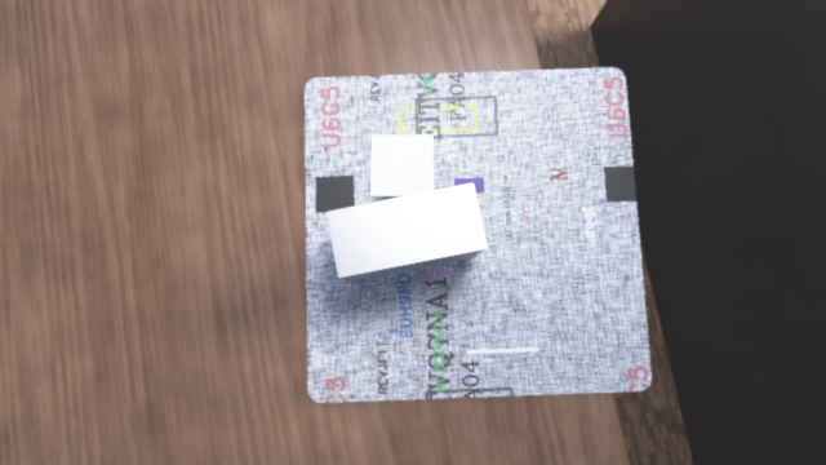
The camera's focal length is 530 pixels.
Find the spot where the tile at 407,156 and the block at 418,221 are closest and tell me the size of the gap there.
14 mm.
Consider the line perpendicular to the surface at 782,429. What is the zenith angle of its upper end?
90 deg.
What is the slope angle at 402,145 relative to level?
0 deg.
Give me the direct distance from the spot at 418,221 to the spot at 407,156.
129 mm.
